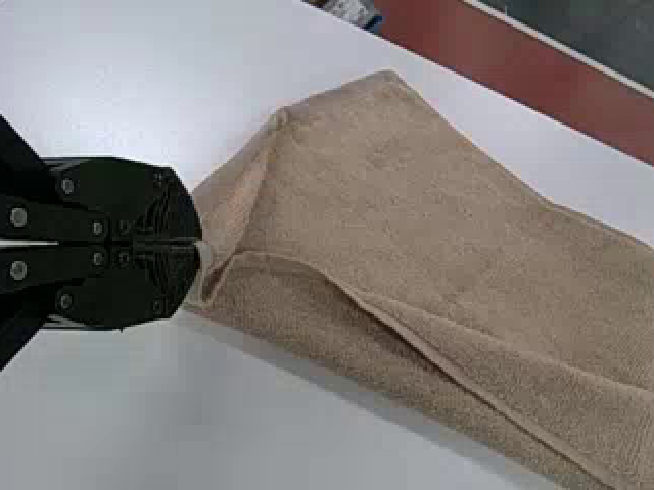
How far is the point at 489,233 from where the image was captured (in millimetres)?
351

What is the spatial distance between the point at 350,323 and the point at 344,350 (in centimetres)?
1.7

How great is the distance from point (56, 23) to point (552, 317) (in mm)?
435

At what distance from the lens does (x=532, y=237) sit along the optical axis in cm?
36.2

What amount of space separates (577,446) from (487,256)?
0.14 m

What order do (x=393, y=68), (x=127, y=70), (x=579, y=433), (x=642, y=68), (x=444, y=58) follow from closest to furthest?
(x=579, y=433) → (x=127, y=70) → (x=393, y=68) → (x=444, y=58) → (x=642, y=68)

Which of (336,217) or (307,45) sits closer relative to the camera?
(336,217)

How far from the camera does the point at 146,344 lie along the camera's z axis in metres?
0.24

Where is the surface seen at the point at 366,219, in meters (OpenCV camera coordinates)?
(0.030, -0.019, 0.325)

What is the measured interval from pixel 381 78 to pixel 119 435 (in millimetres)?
355

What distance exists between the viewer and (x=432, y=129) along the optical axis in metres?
0.40

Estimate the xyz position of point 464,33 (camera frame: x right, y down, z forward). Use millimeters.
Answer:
(744, -1139, 2330)

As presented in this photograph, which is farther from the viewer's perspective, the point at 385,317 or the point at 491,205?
the point at 491,205

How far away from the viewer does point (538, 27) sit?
2680 millimetres

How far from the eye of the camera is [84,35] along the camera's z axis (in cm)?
34.4

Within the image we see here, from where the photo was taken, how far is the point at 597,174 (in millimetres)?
454

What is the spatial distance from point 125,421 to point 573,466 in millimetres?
256

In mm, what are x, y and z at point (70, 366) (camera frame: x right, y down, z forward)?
(-125, 60, 222)

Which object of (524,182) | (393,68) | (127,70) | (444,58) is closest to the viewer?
(127,70)

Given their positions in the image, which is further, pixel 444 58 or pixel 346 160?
pixel 444 58

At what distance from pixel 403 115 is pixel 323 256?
18.1cm

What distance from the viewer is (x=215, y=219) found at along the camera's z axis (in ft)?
0.92

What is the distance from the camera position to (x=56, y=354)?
0.22 meters
